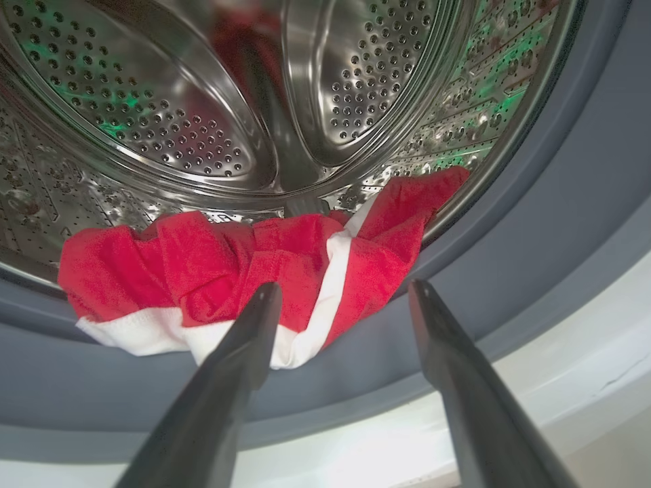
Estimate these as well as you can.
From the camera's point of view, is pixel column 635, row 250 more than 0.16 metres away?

nope

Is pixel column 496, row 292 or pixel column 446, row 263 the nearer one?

pixel column 496, row 292

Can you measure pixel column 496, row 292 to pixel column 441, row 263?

approximately 0.043 metres

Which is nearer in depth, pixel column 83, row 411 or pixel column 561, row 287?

pixel column 561, row 287

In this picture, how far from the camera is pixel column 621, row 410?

approximately 0.155 metres

